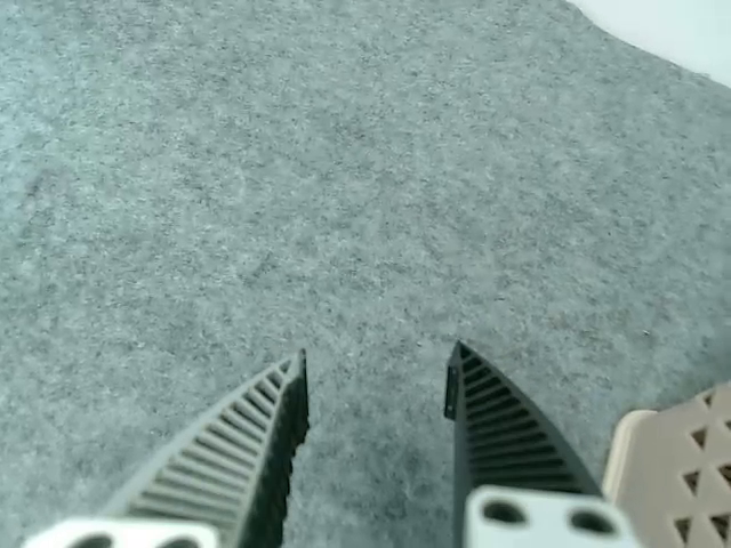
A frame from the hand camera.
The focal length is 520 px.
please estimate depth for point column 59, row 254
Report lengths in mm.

189 mm

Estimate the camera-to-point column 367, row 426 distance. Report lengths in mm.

188 mm

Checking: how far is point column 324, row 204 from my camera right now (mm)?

220 mm

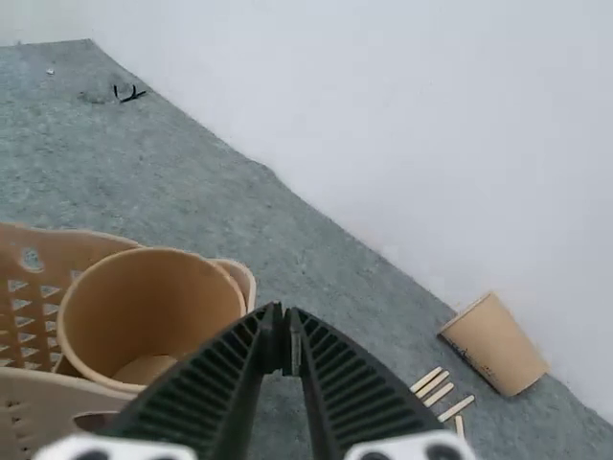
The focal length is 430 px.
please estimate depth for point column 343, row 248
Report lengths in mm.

524 mm

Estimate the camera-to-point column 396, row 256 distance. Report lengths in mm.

554 mm

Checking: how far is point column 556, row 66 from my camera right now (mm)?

391 mm

